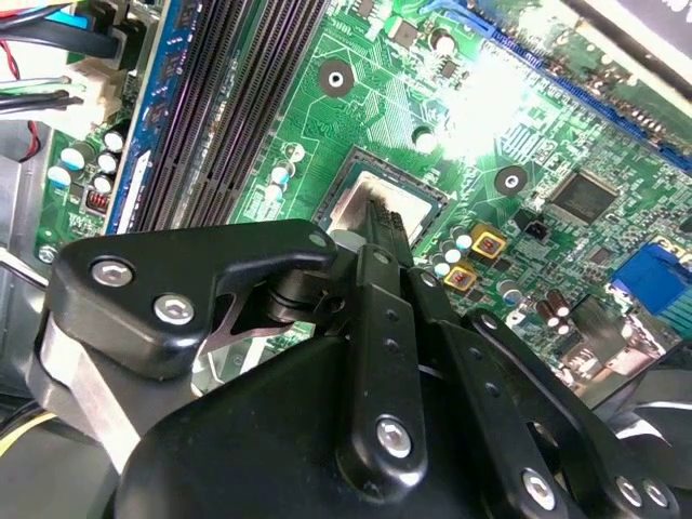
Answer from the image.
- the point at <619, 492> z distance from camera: 8.0 centimeters
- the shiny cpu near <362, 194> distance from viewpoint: 16.0 centimeters
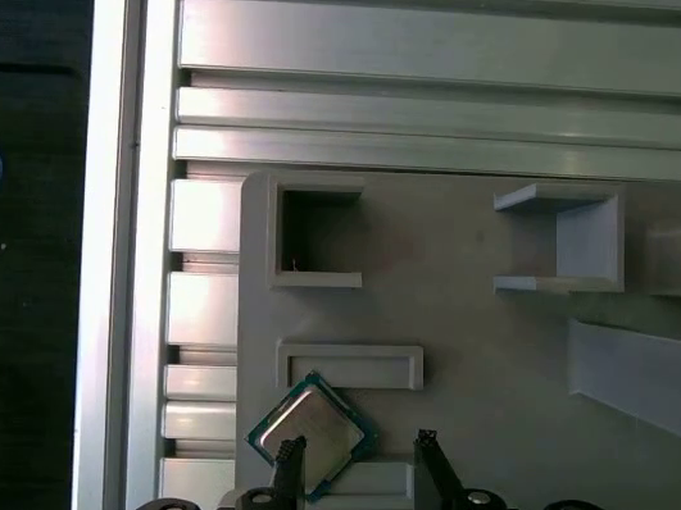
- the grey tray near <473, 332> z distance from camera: 21.4 centimeters
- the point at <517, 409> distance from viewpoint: 21.4 centimeters
